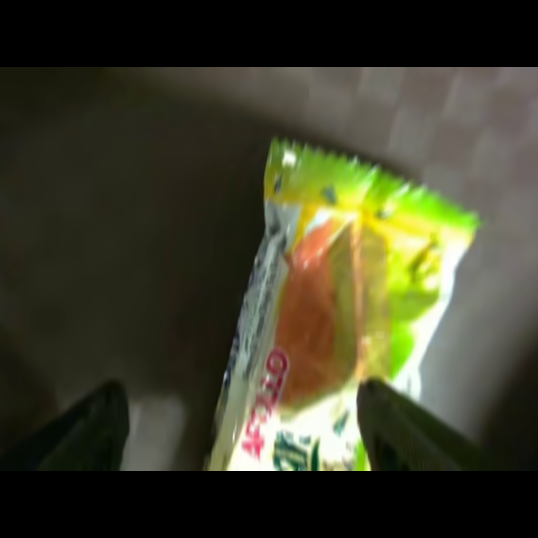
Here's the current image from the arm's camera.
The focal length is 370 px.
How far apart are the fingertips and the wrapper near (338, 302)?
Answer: 3.7 centimetres
